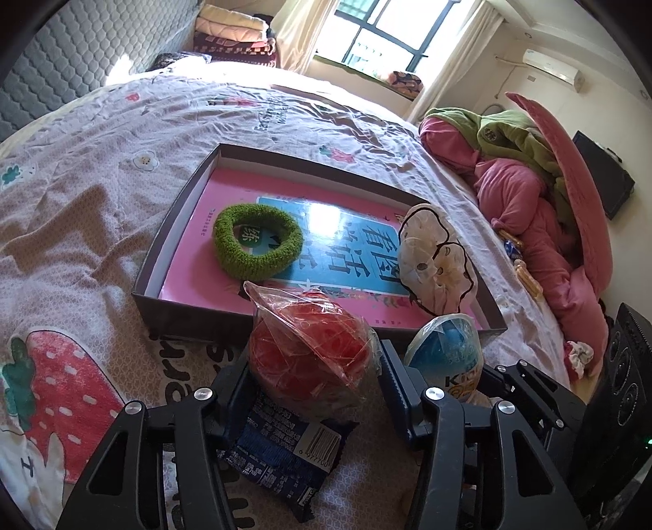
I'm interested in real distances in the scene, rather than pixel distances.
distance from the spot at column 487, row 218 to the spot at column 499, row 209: 5 centimetres
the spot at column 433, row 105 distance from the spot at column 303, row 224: 302 centimetres
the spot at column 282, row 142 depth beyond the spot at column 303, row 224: 12 centimetres
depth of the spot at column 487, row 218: 62 centimetres
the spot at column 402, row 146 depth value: 60 centimetres
